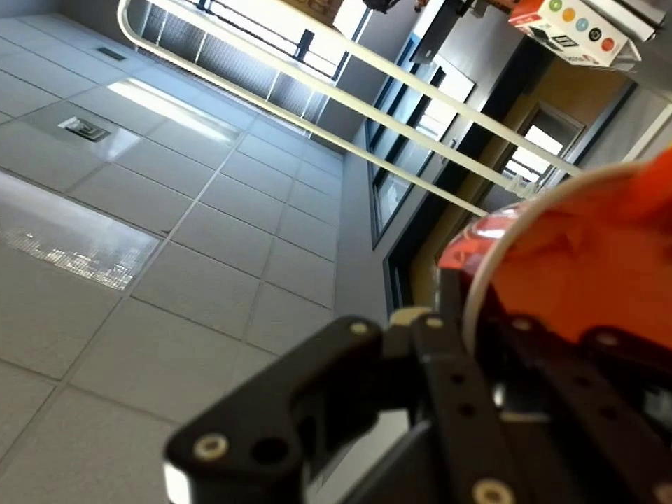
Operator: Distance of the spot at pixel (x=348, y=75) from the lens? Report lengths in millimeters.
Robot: 4227 mm.
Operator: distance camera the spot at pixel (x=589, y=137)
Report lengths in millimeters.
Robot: 1286 mm.
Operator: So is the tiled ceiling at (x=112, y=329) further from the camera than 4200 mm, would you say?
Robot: No.
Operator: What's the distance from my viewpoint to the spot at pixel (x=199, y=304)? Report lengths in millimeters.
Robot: 2815 mm.
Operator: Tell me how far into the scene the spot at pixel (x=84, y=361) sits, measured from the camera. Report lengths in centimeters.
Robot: 224.3 cm.
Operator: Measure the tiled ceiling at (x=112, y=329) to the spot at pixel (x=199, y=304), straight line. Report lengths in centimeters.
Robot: 49.4 cm.
